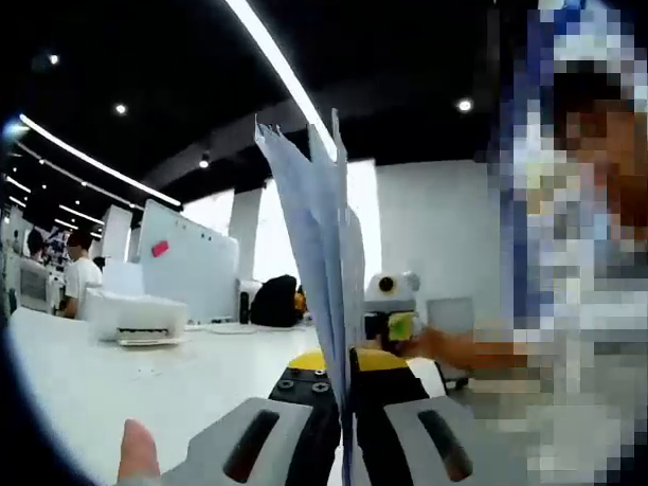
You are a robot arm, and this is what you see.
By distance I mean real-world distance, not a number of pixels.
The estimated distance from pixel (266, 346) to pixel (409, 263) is 1.88 m.
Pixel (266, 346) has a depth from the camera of 0.80 m.
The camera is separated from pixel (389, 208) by 2.52 m.
